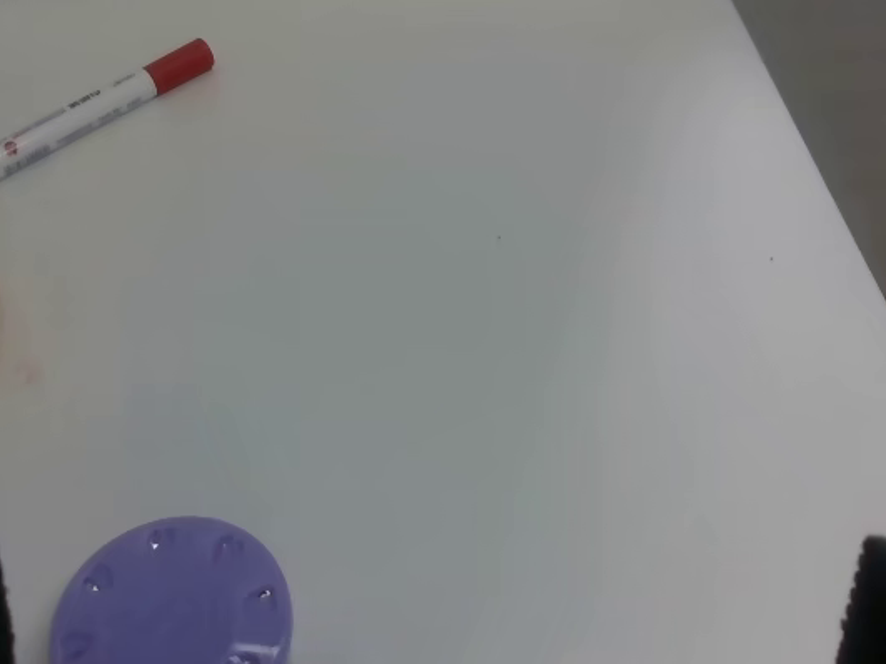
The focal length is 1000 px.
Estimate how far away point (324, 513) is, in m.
0.404
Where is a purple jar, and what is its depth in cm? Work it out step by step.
Pixel: (176, 633)
Edge pixels: (50, 637), (291, 637)
Size in pixels = 291 - 50 = 241 px
Physical size ~ 7.5 cm
Distance = focal length * physical size / size in pixels = 1000 * 7.5 / 241 = 31.1 cm
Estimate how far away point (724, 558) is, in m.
0.389
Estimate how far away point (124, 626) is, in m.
0.321
